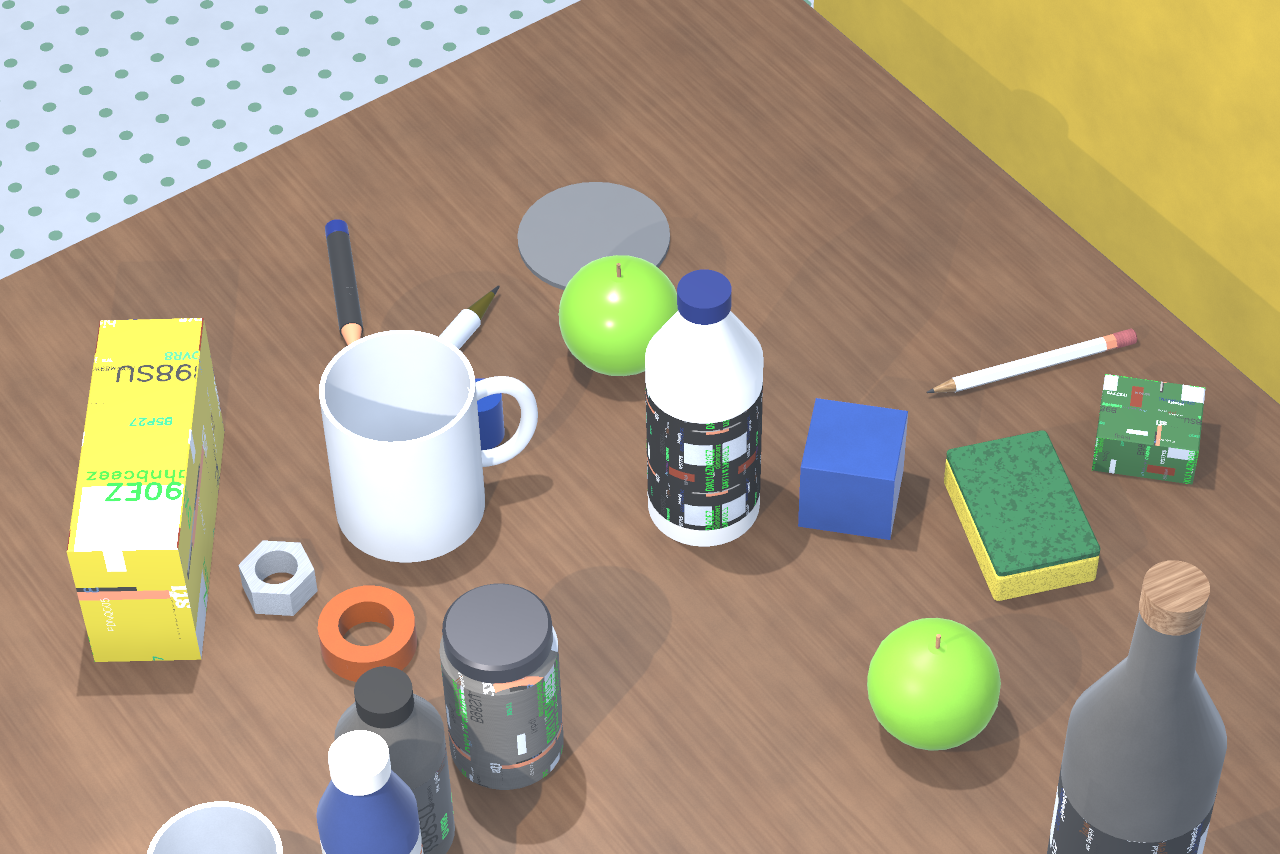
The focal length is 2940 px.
1. In this picture, how far from the camera is the cube at pixel (852, 468)? A rough figure will do. Say it as you would aloud.
One hundred seventy centimetres
2. dist the mug at pixel (420, 475) to the jar at pixel (502, 686)? A rough figure will do. Say it as you would aloud.
Seventeen centimetres
3. How far off is the mug at pixel (420, 475) from whoever took this picture? A rough figure will do. Say it as you would aloud.
One hundred sixty-seven centimetres
